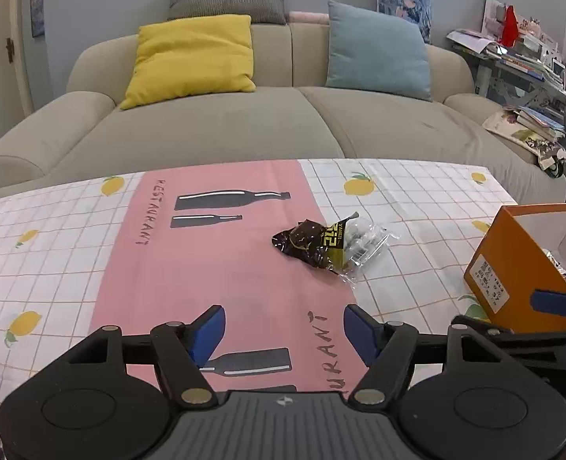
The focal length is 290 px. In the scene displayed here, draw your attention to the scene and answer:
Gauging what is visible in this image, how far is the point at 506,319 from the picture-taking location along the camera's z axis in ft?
0.83

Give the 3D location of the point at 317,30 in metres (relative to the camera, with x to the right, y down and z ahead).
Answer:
(0.148, -0.862, 1.045)

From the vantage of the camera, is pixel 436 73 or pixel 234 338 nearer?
pixel 234 338

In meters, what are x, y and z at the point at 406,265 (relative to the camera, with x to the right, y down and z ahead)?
(0.156, 0.045, 0.348)

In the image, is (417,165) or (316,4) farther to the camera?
(316,4)

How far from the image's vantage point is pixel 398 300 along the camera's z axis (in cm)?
30.8

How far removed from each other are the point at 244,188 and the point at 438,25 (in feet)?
5.11

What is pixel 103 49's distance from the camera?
911mm

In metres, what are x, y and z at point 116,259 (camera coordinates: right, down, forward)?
(-0.216, 0.036, 0.336)

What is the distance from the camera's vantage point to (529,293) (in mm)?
221

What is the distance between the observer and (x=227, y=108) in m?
0.74

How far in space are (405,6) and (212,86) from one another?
1034mm

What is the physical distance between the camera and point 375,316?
0.957 ft

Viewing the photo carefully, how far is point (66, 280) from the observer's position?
0.30 metres

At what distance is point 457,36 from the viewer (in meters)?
1.13

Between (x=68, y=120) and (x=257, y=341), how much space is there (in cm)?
92.6

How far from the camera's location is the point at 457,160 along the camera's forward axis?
639 mm

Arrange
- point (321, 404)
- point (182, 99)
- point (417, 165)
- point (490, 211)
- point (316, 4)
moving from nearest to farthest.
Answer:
point (321, 404) < point (490, 211) < point (417, 165) < point (182, 99) < point (316, 4)

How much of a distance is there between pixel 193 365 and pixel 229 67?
0.98 metres

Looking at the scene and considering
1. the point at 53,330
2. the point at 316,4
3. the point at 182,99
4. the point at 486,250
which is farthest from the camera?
the point at 316,4

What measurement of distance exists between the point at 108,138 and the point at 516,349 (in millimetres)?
843

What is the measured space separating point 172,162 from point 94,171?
18.3 centimetres

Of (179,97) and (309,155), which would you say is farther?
(179,97)
